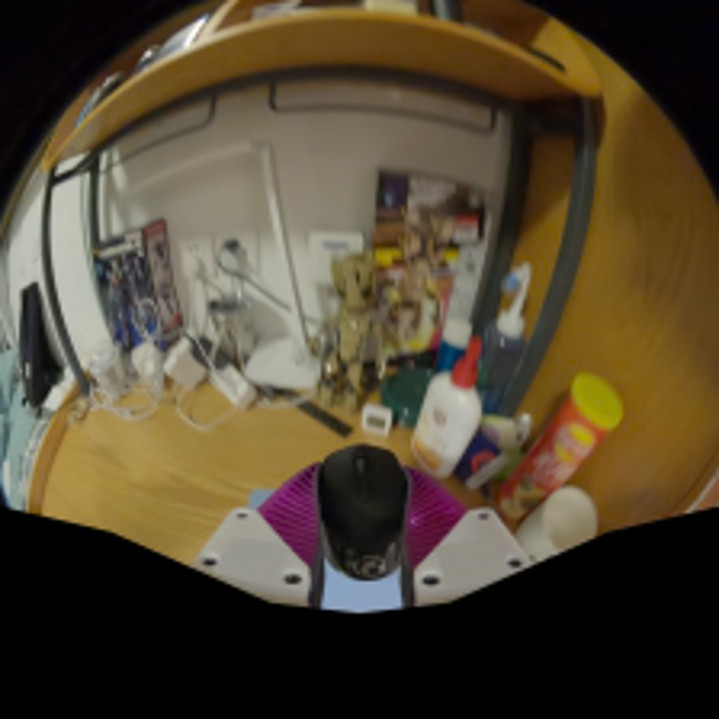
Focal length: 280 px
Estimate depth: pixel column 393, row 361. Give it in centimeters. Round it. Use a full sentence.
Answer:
From the viewpoint of this photo, pixel column 393, row 361 is 53cm away.
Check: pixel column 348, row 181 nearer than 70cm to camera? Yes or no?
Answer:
Yes.
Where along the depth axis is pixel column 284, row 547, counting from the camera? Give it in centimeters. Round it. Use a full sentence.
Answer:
From the lens, pixel column 284, row 547 is about 7cm away.
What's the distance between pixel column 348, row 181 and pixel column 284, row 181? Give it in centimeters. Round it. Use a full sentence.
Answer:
The straight-line distance between pixel column 348, row 181 and pixel column 284, row 181 is 11cm.
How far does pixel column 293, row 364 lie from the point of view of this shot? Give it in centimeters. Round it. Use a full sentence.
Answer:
In camera coordinates, pixel column 293, row 364 has a depth of 52cm.
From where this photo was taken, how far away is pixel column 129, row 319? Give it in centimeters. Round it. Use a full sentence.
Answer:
In this image, the depth of pixel column 129, row 319 is roughly 45cm.
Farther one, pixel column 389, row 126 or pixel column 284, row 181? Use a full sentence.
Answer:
Measured from the camera, the farther of pixel column 389, row 126 and pixel column 284, row 181 is pixel column 284, row 181.
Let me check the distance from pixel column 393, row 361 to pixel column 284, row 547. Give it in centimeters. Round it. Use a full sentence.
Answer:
Measured point to point, pixel column 393, row 361 and pixel column 284, row 547 are 47cm apart.
